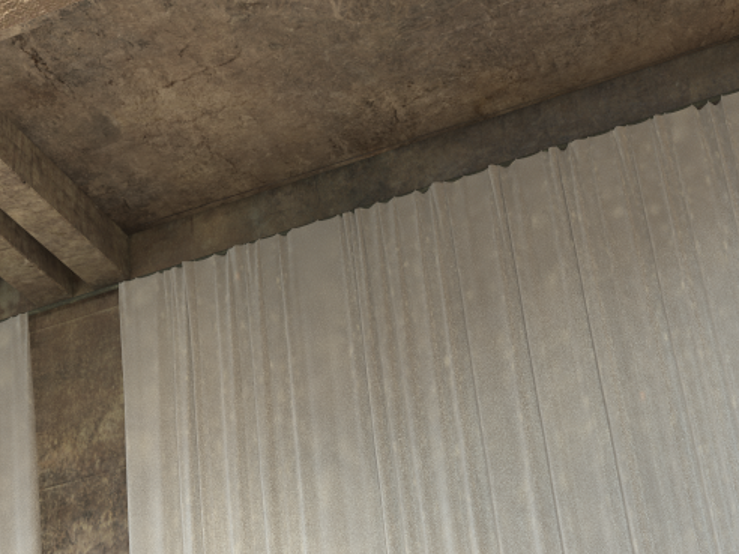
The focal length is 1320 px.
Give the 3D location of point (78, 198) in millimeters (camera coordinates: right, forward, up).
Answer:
(-2871, 13578, 738)

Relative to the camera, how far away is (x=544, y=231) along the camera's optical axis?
40.6 feet

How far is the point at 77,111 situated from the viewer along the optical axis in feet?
41.8

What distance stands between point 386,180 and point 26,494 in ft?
15.6

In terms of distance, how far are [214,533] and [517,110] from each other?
5.04 meters

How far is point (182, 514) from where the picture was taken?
40.4 feet

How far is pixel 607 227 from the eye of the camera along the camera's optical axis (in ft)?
39.8

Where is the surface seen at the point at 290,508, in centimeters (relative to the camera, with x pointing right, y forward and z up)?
(-73, 1194, -209)

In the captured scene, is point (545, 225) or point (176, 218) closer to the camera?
point (545, 225)

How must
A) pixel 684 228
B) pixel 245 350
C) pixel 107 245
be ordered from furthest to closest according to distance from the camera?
pixel 107 245 > pixel 245 350 > pixel 684 228

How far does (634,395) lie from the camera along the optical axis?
11262 mm

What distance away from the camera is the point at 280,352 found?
42.0 feet

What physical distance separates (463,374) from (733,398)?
8.02ft

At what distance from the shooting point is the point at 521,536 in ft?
36.1

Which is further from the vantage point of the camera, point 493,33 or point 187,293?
point 187,293

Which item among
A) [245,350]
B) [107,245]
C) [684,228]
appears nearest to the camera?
[684,228]

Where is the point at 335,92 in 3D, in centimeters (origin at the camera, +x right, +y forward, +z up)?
(-31, 1287, 167)

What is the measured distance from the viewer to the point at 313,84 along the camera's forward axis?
41.9 feet

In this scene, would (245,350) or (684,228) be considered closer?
(684,228)

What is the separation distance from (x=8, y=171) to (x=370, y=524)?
4580mm

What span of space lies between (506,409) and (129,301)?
14.1 ft

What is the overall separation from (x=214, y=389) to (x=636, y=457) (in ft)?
13.8

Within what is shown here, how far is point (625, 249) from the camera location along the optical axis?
39.3 ft
